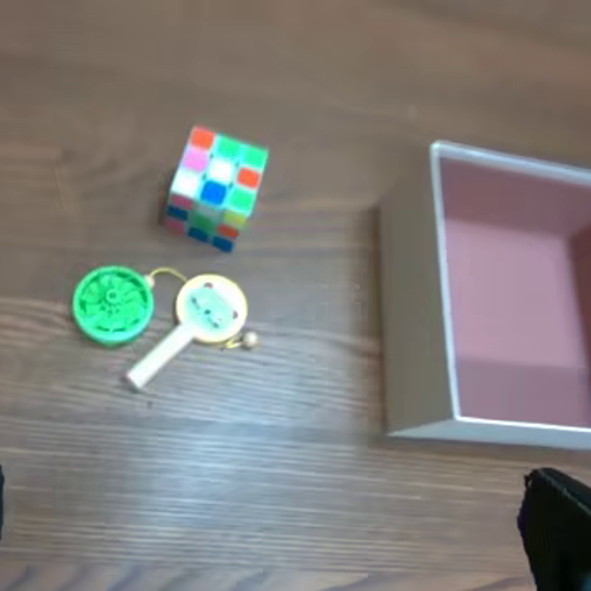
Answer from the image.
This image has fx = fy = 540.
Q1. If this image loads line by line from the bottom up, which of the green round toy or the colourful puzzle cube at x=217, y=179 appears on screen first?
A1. The green round toy

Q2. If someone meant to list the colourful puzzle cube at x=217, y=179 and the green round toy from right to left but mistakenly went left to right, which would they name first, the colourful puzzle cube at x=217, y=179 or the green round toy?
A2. The green round toy

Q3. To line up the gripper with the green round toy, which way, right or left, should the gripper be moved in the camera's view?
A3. Left

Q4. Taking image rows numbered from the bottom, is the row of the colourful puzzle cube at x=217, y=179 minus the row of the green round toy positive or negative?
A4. Positive

